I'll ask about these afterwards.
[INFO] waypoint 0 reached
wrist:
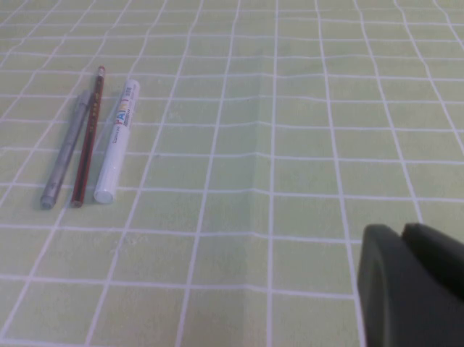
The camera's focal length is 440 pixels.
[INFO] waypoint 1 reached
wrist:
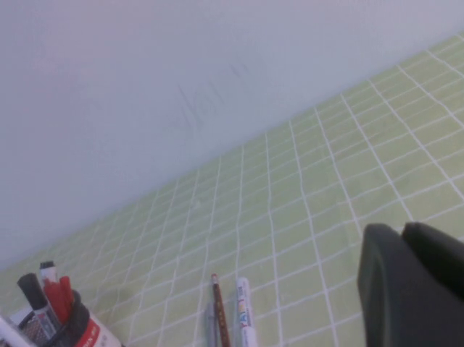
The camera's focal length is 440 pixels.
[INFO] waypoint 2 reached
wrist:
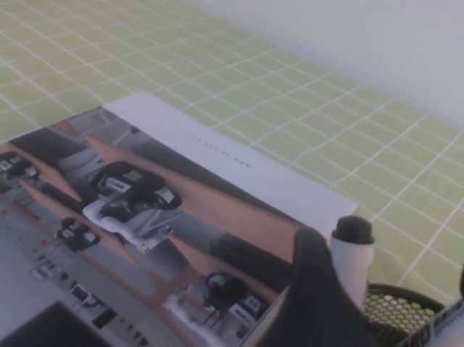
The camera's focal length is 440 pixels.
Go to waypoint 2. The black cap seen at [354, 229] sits 0.17 metres from the camera.
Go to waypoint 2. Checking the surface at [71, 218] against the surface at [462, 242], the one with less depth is the surface at [462, 242].
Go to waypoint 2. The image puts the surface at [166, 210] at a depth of 0.27 metres.
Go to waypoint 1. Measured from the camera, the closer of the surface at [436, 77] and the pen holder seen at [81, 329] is the pen holder seen at [81, 329].
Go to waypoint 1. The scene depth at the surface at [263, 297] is 0.44 metres.
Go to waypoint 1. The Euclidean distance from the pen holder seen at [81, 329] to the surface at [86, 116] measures 0.49 metres.
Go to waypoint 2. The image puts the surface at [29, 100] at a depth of 0.46 metres.
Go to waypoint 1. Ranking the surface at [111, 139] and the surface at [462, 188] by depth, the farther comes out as the surface at [111, 139].
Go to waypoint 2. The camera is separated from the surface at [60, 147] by 0.31 metres.
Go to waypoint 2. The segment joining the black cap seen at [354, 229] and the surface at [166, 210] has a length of 0.14 metres.
